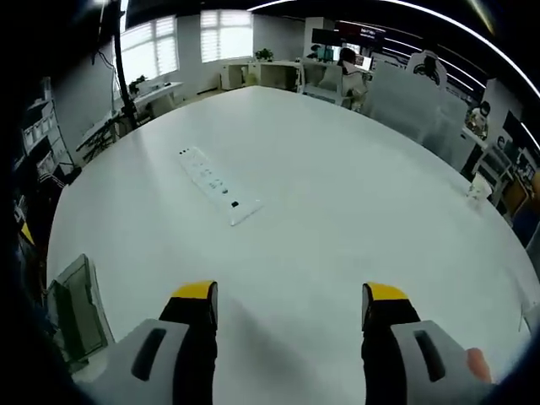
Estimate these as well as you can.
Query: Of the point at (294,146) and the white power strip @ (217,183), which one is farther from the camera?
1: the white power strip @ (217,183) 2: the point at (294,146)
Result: 2
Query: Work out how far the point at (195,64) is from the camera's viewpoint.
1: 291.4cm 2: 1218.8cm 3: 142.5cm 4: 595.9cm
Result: 1
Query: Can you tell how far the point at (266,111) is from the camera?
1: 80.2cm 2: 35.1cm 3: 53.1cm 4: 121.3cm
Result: 3
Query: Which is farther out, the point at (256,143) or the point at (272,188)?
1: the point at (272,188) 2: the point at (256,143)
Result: 2
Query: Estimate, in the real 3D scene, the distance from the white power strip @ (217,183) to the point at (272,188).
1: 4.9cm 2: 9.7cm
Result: 2
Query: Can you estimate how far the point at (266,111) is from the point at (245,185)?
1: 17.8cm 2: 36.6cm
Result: 2
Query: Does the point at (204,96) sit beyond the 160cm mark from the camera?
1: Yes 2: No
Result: 1
